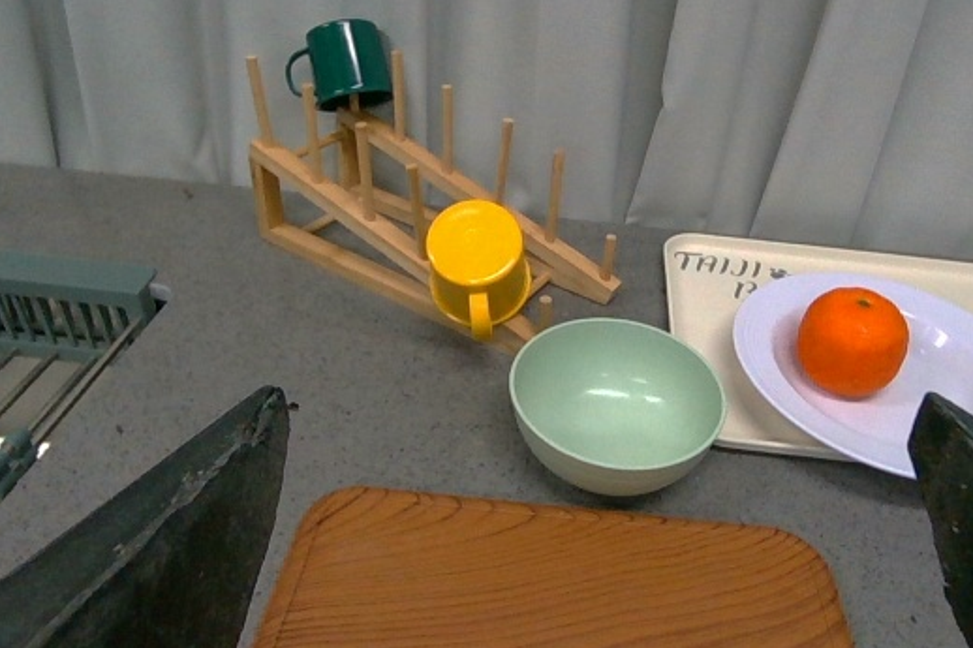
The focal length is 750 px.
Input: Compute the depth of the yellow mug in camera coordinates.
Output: 51.2 centimeters
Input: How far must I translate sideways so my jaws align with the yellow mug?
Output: Left by 4.0 centimeters
